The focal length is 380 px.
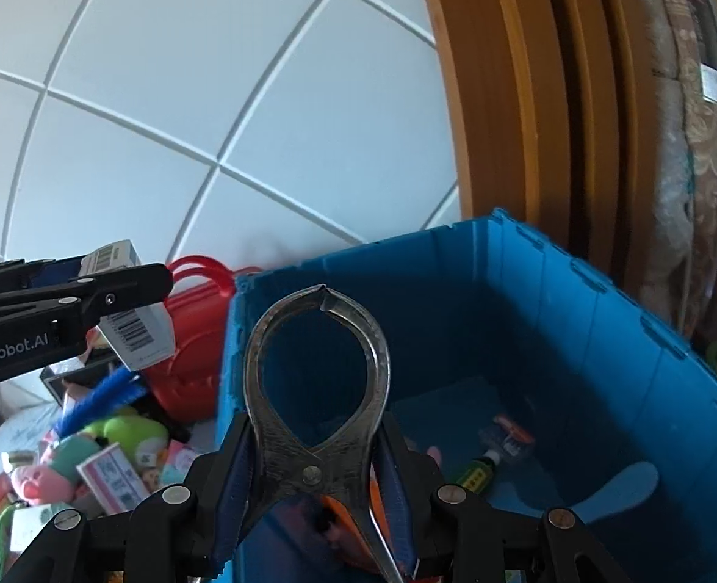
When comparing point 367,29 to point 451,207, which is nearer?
point 367,29

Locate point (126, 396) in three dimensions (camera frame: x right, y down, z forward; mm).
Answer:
(-425, 189, 581)

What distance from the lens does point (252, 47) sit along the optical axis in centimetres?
57.5

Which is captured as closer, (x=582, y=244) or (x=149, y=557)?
(x=149, y=557)

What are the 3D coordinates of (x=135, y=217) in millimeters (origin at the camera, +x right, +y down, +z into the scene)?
(-455, -162, 673)

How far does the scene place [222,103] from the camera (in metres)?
0.613

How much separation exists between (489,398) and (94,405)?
75.2 cm

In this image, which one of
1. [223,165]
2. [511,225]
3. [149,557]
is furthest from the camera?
[223,165]

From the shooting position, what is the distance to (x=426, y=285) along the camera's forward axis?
594mm

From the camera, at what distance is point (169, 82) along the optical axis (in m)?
0.568

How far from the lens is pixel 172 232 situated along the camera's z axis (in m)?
0.707

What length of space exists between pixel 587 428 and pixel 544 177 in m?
0.449

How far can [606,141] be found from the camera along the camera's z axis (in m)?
0.609

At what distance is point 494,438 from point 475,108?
1.803 ft

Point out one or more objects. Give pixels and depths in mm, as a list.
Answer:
- blue feather (102, 396): 579 mm
- crate (597, 335): 373 mm
- blue paddle (621, 488): 287 mm

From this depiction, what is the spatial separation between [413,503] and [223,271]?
0.633 metres

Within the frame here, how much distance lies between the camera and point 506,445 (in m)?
0.517

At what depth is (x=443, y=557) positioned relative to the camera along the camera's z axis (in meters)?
0.061
